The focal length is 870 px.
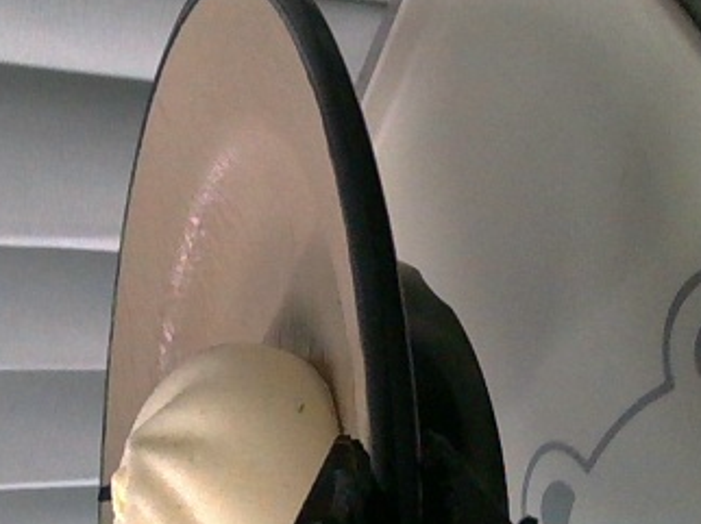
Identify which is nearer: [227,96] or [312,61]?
[312,61]

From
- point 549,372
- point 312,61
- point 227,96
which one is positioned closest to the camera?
point 312,61

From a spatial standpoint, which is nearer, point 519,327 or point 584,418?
point 584,418

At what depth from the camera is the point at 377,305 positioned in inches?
3.57

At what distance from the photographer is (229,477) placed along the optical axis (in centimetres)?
14.3

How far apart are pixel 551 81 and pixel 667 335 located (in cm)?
7.8

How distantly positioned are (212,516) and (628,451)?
9.3 centimetres

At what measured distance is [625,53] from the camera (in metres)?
0.20

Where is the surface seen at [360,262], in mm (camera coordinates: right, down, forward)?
(1, 0, 93)

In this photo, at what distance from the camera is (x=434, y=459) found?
0.09m

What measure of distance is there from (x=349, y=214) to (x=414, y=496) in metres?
0.03

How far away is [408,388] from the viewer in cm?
8.9

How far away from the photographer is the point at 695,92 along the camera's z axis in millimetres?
176

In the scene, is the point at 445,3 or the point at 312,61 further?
the point at 445,3

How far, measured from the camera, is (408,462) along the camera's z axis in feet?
0.28

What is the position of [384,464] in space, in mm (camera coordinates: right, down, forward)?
(3, 20, 86)

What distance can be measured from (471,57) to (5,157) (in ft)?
0.75

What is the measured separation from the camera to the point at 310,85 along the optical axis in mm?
109

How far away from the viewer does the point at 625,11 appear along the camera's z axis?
19.8 centimetres

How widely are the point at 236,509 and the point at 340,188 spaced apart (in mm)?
68

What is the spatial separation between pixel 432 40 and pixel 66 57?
0.15 m

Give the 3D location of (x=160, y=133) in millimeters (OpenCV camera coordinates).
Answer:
(-50, -33, 223)

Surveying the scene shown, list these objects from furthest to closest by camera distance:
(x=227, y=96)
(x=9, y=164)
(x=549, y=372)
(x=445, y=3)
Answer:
(x=9, y=164)
(x=445, y=3)
(x=549, y=372)
(x=227, y=96)
